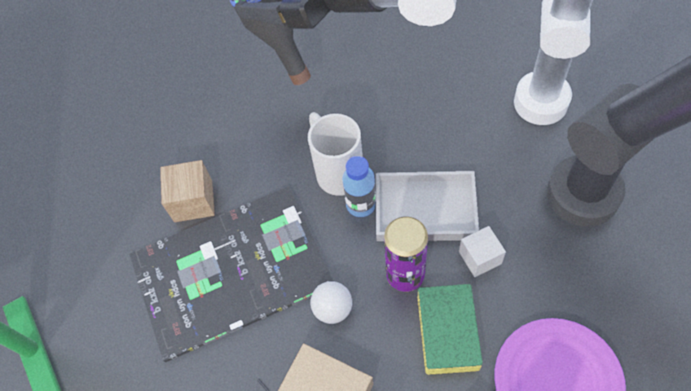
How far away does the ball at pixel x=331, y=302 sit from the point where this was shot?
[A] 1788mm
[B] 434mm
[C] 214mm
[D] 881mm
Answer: D
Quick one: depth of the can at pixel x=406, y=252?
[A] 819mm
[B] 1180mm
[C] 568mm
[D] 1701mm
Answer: A
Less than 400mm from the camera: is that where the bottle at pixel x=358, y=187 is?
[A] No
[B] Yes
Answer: A
